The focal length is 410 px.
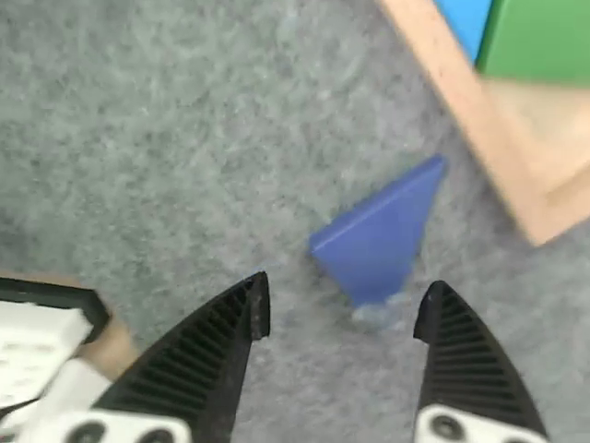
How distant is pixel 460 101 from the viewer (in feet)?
0.371

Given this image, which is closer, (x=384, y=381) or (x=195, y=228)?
(x=195, y=228)

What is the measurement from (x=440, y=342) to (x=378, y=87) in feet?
0.234

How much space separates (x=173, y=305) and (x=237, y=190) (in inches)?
1.98

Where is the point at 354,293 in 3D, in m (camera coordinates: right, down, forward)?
(0.017, 0.025, 0.144)

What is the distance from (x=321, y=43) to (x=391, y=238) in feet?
0.202

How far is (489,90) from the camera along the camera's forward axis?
4.70 inches

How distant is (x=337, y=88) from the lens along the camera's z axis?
0.119 m

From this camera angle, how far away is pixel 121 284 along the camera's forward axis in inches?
5.68

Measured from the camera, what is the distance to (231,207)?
134 millimetres

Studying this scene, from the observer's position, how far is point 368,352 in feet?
0.529

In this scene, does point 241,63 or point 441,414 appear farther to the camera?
point 241,63

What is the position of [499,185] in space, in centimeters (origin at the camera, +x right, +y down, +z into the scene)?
(5.8, -1.1, 12.4)

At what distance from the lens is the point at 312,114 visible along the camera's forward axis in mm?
122

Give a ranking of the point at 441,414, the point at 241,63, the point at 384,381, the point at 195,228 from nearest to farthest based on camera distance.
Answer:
the point at 441,414
the point at 241,63
the point at 195,228
the point at 384,381

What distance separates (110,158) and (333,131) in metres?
0.068

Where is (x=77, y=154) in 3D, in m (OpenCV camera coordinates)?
(-0.068, -0.020, 0.125)

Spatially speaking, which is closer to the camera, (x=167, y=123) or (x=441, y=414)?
(x=441, y=414)

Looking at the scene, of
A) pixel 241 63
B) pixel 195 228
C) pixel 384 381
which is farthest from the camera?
pixel 384 381

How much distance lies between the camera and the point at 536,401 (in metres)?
0.177

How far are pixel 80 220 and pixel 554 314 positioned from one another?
0.562ft

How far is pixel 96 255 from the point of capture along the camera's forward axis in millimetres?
139

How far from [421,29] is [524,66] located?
2.9 cm
